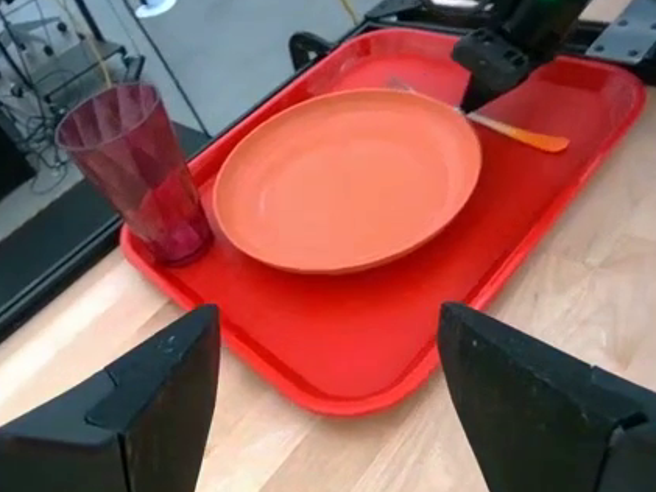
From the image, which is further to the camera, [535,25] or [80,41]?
[80,41]

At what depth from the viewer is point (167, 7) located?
361.2 cm

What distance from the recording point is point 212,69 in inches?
109.58

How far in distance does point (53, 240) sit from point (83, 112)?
1.871m

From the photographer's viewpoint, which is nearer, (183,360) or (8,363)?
(183,360)

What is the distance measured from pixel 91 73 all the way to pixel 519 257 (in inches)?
125.15

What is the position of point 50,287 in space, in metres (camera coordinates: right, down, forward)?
(-0.283, 0.042, 0.490)

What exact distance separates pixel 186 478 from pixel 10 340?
1.589 feet

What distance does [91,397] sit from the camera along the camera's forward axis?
64mm

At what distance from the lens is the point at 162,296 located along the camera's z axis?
46.7 centimetres

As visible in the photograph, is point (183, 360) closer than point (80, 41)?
Yes

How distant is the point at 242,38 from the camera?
116.49 inches

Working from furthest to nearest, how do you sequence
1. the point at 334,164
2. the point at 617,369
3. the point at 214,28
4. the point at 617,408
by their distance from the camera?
1. the point at 214,28
2. the point at 334,164
3. the point at 617,369
4. the point at 617,408

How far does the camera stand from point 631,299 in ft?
1.225

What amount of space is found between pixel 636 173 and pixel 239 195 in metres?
0.356

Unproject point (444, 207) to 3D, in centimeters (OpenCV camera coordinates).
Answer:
(9.7, -3.2, 43.7)

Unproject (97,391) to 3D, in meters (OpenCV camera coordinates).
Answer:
(-0.031, 0.020, 0.065)

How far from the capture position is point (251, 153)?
52.9 cm

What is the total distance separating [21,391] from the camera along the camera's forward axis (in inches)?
16.67

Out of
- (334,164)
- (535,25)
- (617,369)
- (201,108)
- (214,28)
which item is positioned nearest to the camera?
(617,369)

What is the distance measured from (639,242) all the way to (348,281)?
224 mm

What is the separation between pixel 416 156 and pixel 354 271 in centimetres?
15.2

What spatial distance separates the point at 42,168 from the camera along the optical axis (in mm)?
2456
